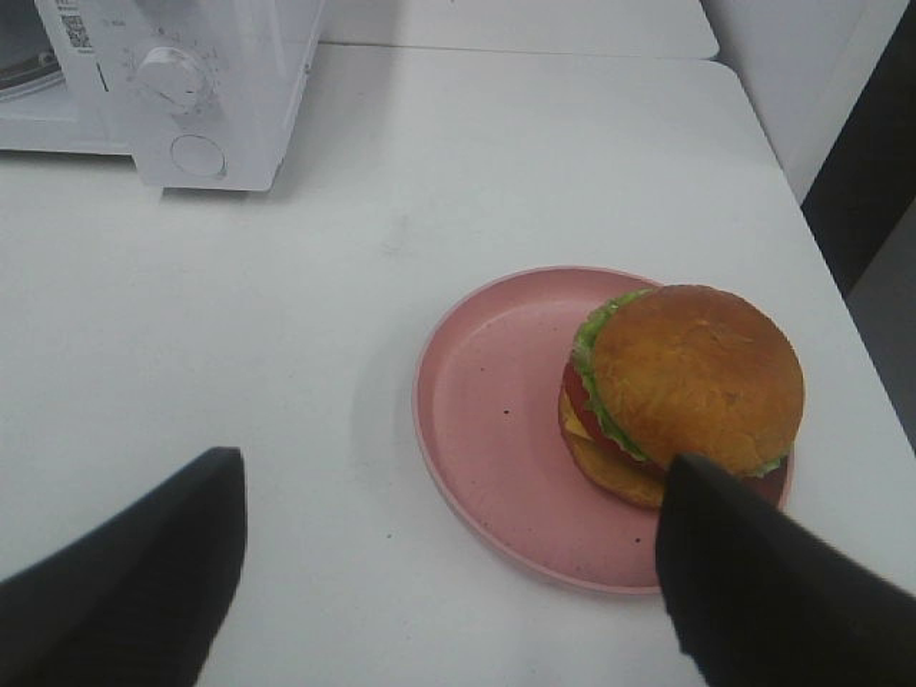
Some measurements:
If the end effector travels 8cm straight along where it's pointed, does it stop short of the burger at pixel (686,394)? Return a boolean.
true
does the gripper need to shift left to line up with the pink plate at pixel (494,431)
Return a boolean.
false
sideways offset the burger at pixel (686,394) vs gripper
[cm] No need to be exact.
right by 11cm
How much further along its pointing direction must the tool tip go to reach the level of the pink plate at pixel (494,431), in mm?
~254mm
